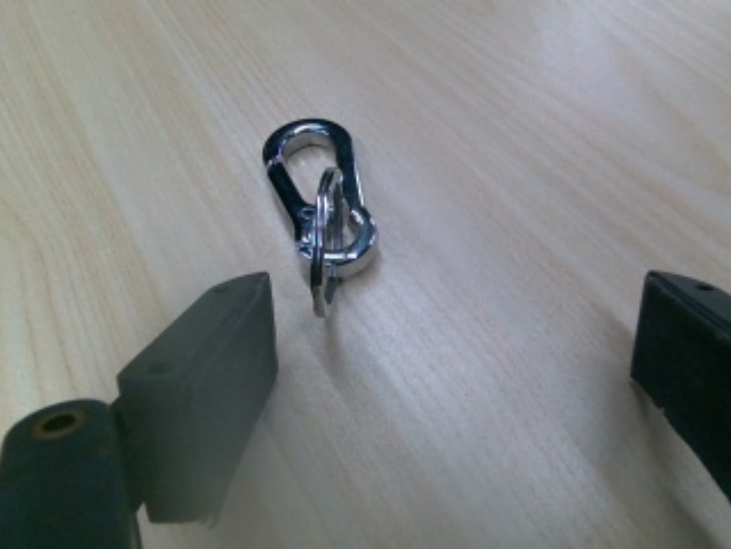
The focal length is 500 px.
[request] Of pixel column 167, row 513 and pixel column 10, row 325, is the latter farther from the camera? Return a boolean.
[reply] true
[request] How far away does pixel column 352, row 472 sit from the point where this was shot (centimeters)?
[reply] approx. 9.5 cm
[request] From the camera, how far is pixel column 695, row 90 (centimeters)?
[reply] approx. 13.7 cm
